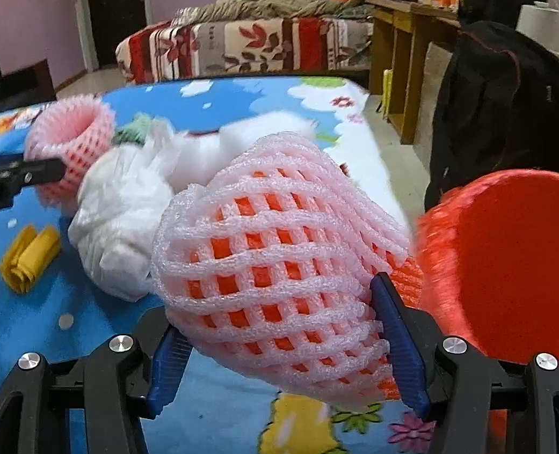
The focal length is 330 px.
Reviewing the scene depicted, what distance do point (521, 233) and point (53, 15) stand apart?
14.145ft

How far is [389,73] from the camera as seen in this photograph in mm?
1680

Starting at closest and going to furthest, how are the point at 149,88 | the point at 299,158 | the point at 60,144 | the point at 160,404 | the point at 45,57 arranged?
the point at 160,404 → the point at 299,158 → the point at 60,144 → the point at 149,88 → the point at 45,57

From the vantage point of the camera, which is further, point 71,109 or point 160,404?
point 71,109

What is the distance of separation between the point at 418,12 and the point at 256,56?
124.1cm

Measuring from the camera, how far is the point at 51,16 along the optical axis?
98.24 inches

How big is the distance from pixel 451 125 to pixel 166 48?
202.7 centimetres

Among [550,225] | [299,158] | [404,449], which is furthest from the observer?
[550,225]

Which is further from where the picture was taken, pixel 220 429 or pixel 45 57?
pixel 45 57

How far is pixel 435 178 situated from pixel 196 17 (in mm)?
2223

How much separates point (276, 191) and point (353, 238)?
0.03 meters

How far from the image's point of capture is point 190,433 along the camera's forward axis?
139 mm

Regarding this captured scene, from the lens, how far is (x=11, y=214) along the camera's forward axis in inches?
10.98

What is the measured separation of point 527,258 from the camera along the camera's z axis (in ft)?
0.88

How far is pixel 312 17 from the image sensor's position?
222.5 centimetres

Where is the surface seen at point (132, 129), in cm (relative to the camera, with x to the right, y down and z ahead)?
(-16.6, -10.7, 33.5)

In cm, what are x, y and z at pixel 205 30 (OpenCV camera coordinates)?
(-52.3, -134.2, 195.7)

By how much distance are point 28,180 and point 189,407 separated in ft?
0.56

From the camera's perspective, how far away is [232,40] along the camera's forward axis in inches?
78.69

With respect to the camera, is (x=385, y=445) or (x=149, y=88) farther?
(x=149, y=88)

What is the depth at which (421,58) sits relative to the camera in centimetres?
127.4

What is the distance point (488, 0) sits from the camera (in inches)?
26.89

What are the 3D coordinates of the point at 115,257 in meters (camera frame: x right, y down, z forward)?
(-0.084, 0.017, 0.155)
